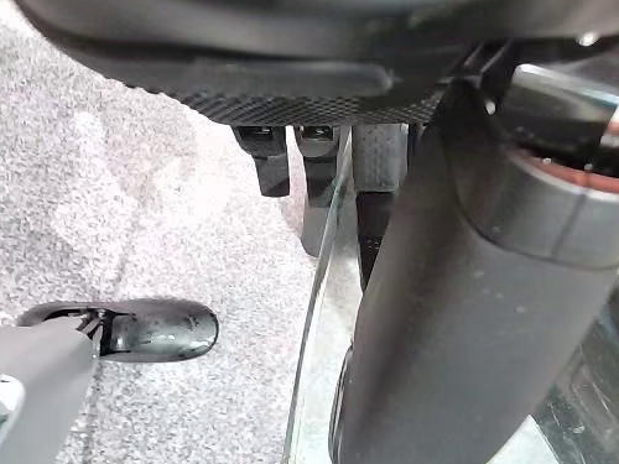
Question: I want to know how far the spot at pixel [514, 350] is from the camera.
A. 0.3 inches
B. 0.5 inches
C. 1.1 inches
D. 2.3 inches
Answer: D.

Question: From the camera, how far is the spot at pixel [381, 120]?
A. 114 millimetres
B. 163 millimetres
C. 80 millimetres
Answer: C.

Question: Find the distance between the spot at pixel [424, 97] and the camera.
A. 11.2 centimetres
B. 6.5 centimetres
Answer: B.

